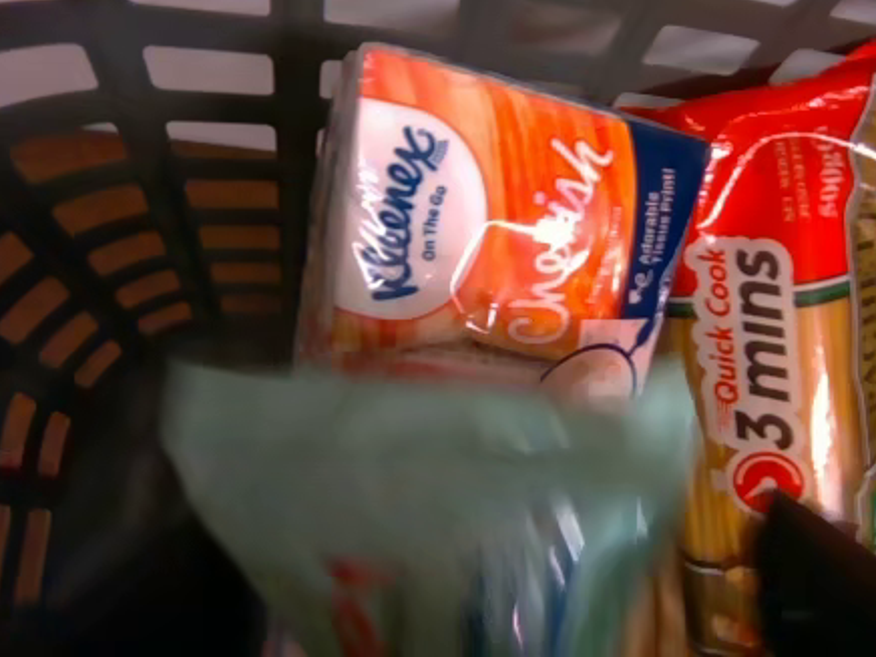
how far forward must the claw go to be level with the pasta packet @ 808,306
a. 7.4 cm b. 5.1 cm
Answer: a.
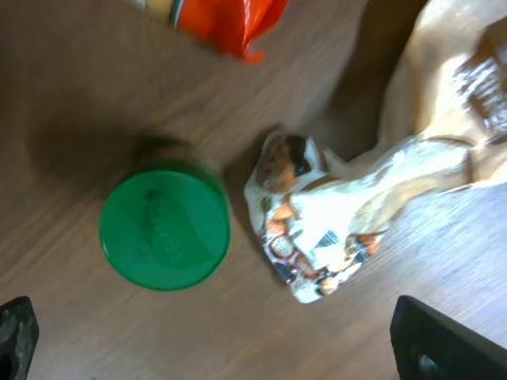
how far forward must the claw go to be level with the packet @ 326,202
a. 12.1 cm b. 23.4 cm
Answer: a.
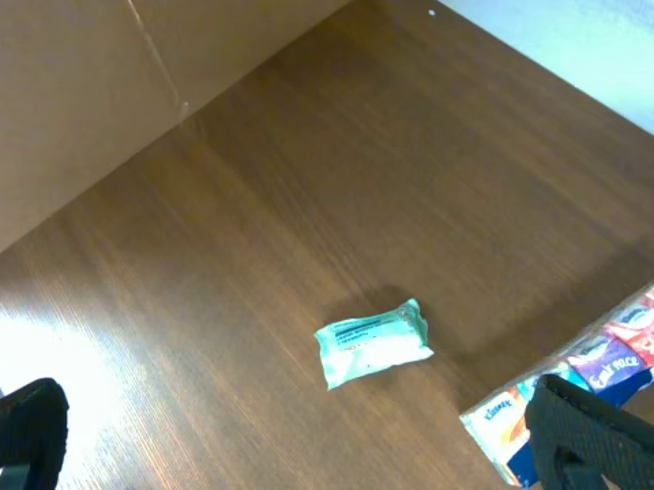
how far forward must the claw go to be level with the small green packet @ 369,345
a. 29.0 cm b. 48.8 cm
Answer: a.
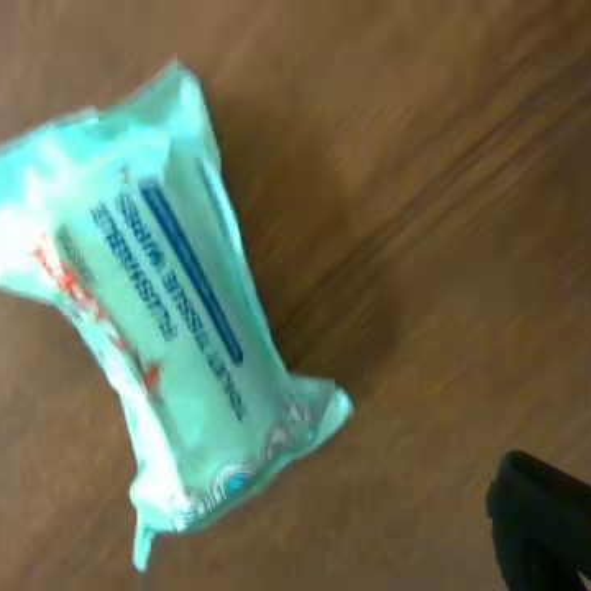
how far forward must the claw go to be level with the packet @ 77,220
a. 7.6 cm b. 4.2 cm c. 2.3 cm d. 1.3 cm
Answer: b.
